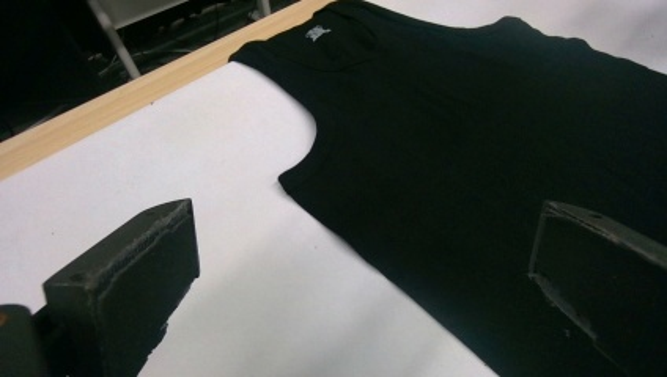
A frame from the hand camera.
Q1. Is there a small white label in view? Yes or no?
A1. yes

